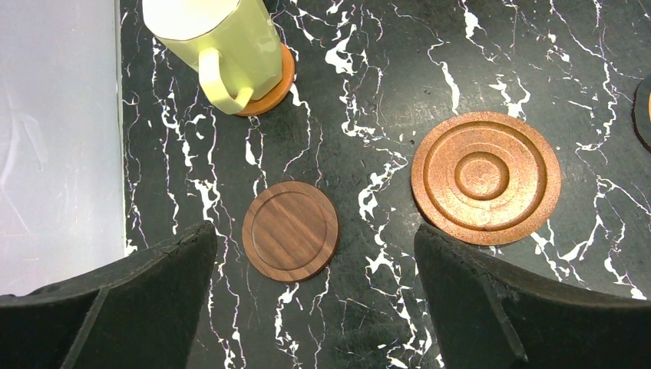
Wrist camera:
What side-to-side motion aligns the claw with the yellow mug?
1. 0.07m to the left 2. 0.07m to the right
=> 1
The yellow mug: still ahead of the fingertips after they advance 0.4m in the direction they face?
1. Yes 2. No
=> 2
